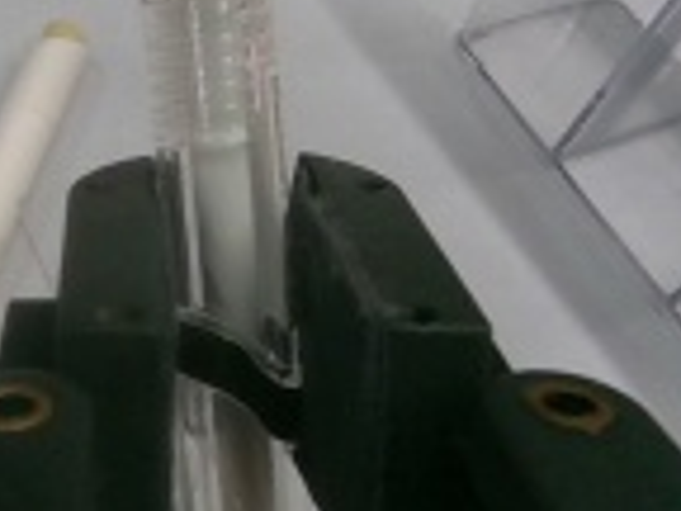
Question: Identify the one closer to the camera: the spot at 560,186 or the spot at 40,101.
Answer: The spot at 40,101.

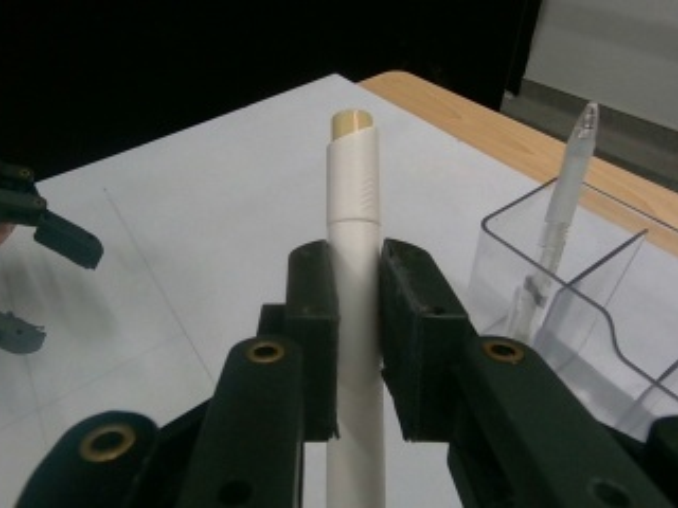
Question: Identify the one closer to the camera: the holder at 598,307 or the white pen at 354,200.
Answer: The white pen.

